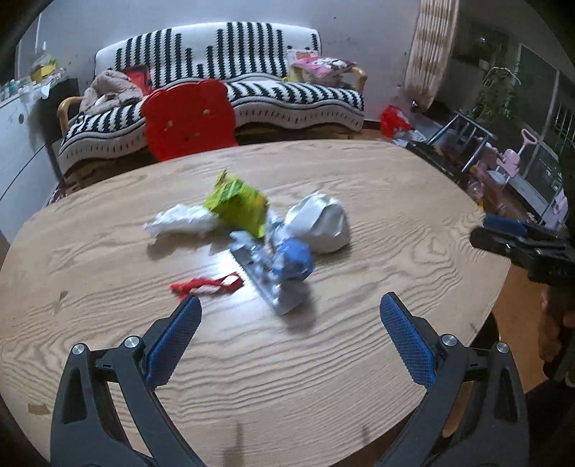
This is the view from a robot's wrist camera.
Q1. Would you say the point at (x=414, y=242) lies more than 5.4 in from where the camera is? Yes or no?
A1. yes

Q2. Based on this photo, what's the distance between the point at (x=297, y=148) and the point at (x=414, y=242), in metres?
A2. That's roughly 0.326 m.

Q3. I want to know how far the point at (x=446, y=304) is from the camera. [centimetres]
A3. Looks like 23.3 cm.

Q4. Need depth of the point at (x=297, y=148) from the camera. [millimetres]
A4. The depth is 483 mm.

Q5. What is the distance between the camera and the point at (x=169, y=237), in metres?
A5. The point at (x=169, y=237) sits about 0.266 m away.

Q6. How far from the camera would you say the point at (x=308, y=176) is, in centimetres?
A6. About 40.0 cm from the camera.

